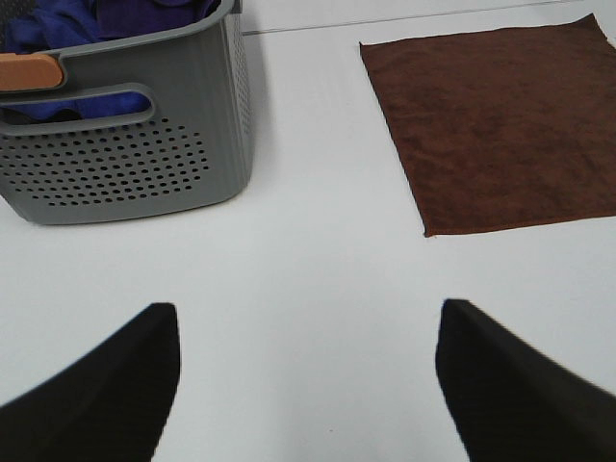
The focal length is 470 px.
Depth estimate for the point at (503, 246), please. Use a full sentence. The depth of the point at (503, 246) is 0.438 m.
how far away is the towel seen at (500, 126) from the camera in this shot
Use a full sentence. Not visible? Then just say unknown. The z-distance from the camera to the towel seen at (500, 126) is 0.542 m.
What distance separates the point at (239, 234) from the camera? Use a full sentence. The distance from the camera to the point at (239, 234) is 0.458 m.
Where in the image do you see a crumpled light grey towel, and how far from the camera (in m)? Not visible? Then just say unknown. unknown
